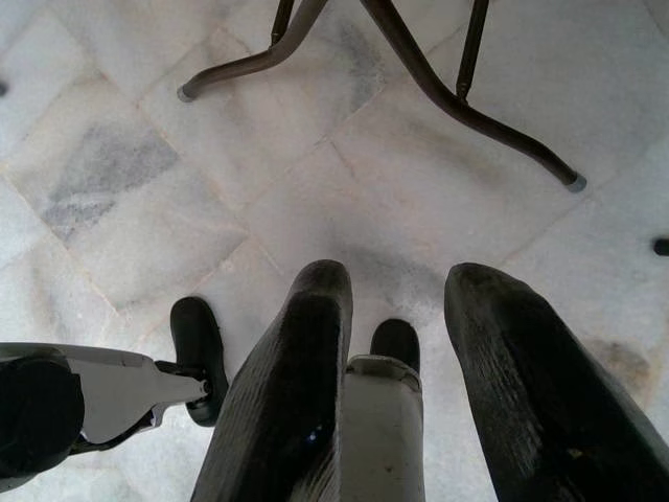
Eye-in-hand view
In the real scene, point 123,431 and point 273,71 are separated by 56.8 centimeters, point to point.
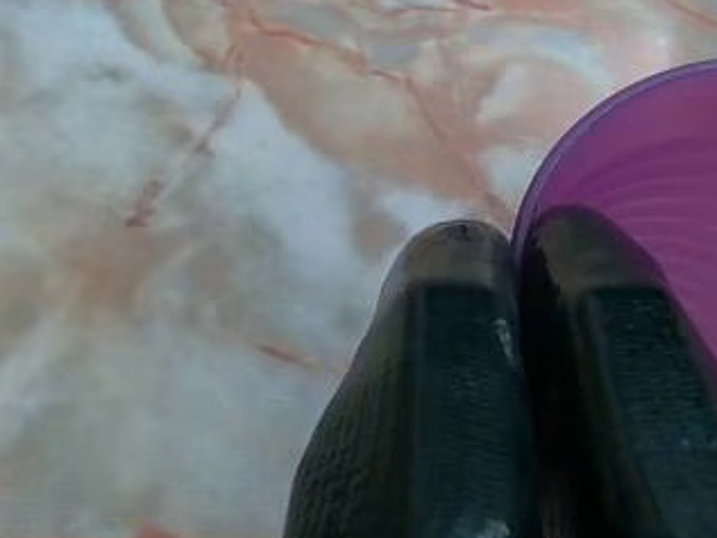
In the real scene, point 407,94 and point 348,60 are separated by 1.8 centimeters, point to point.
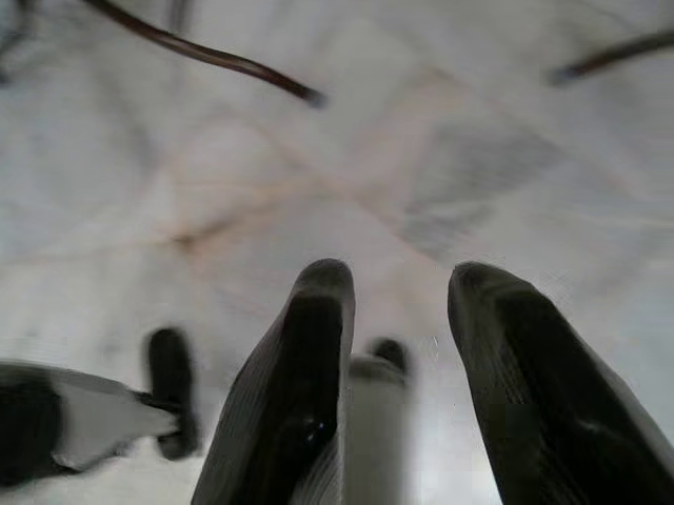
In the real scene, point 44,327 and point 259,110 are separated by 54.0 centimeters, point to point.
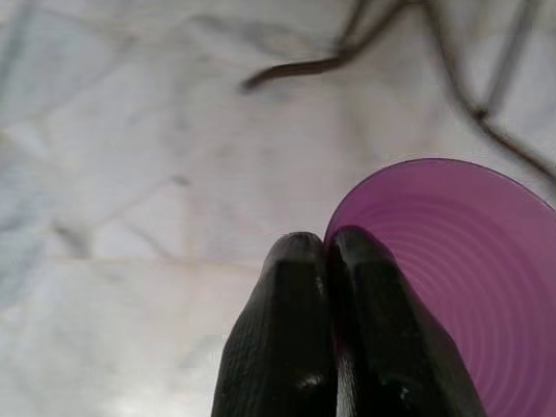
In the real scene, point 279,164 and point 178,120 are separated by 23.8 centimeters, point to point.
